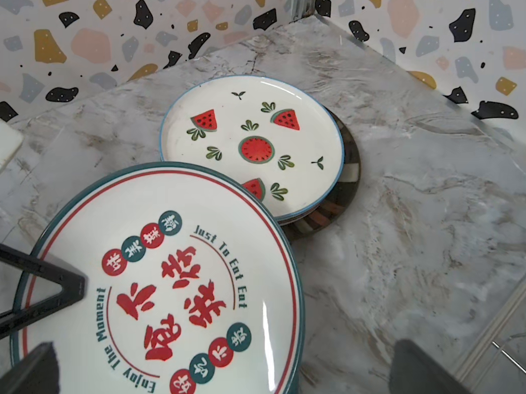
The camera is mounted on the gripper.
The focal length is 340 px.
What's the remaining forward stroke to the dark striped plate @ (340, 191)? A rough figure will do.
25 cm
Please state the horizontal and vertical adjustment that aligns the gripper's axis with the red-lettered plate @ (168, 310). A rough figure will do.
4 cm left and 11 cm down
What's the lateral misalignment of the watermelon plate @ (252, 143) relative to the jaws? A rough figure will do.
3 cm right
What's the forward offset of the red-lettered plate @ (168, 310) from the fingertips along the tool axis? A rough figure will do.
11 cm
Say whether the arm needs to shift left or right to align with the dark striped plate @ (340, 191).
right
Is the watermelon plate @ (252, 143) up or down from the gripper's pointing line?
down
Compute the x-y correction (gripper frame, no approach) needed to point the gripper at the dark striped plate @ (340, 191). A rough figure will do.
12 cm right and 9 cm down
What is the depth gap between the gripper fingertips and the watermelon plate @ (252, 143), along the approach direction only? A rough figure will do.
30 cm
